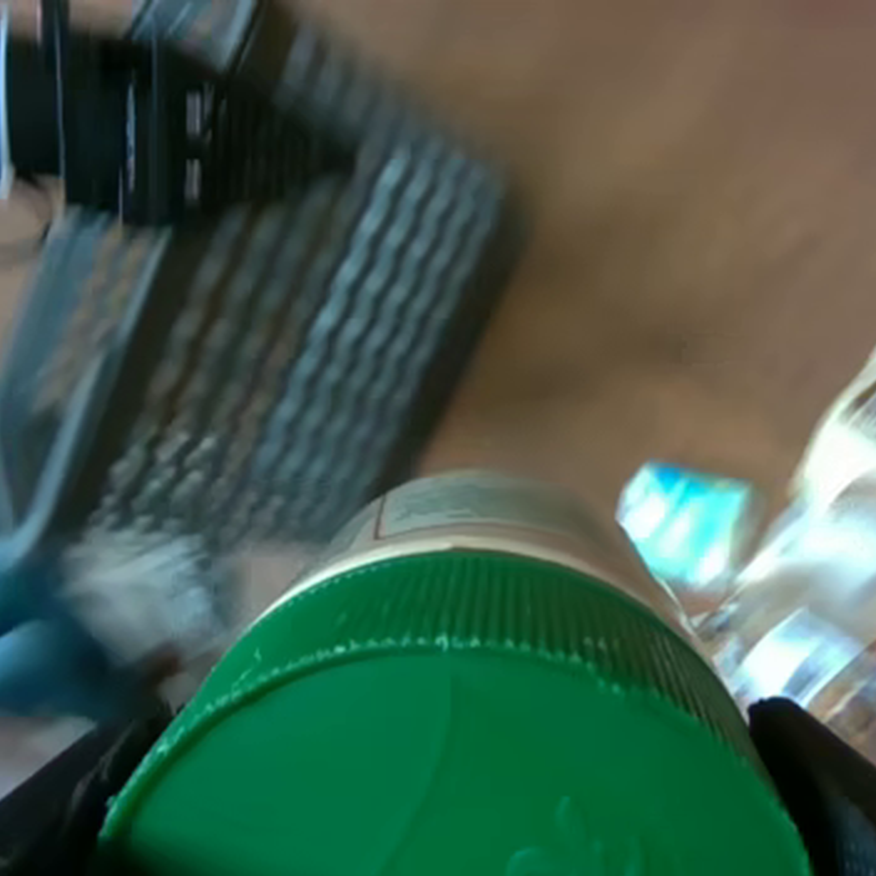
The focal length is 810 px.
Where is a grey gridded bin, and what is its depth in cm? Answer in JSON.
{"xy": [237, 352], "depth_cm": 54.6}
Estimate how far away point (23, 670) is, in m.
0.41
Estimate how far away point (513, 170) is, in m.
0.70
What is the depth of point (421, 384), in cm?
65.8
